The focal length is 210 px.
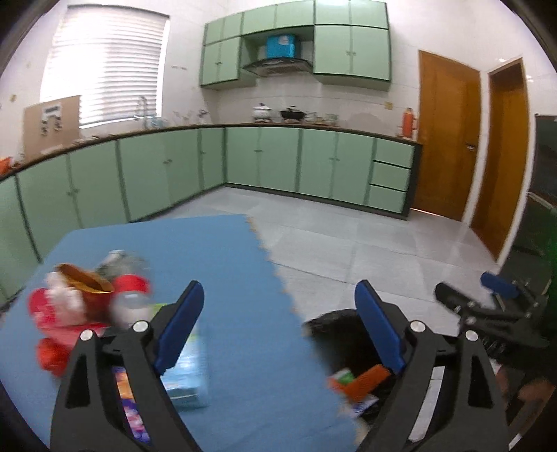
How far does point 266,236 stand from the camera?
1.515 metres

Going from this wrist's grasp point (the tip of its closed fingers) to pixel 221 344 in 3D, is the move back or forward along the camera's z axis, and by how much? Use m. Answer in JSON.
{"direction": "forward", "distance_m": 0.073}

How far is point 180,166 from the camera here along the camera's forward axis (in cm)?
184.6

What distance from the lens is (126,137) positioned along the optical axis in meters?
1.226

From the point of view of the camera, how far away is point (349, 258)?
1.296 meters

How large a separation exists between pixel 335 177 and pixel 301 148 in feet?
1.463

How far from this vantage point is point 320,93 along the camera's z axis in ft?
7.282

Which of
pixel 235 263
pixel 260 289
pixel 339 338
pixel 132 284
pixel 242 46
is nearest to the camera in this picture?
pixel 132 284

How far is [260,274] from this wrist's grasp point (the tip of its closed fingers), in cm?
18.4

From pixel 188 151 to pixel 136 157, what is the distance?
0.615 m

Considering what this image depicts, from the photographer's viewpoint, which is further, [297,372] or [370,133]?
[370,133]

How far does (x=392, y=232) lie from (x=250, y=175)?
1.651 m

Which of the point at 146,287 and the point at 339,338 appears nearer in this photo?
the point at 146,287

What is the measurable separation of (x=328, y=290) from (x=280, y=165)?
1572mm

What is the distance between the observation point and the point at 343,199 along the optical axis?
2.091m

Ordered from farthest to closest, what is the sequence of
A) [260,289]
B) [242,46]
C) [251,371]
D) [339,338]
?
[242,46]
[339,338]
[260,289]
[251,371]

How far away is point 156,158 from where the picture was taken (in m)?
1.556

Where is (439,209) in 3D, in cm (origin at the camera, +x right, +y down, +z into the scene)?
(200.6, -23.6, 215.0)

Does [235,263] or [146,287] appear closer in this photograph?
[146,287]

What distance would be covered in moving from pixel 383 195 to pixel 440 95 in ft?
5.173

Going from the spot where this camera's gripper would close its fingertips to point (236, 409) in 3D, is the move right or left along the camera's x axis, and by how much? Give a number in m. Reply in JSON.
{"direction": "left", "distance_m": 0.039}

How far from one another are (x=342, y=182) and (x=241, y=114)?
179.4cm

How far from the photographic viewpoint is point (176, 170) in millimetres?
1816

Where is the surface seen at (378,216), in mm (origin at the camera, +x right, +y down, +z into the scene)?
(956, -115, 1950)

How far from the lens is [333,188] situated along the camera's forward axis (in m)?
2.092

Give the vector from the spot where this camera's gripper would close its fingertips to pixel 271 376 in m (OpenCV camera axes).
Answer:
(-0.009, 0.111, 0.042)

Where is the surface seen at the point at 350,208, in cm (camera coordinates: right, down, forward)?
(71.4, -20.2, 210.4)
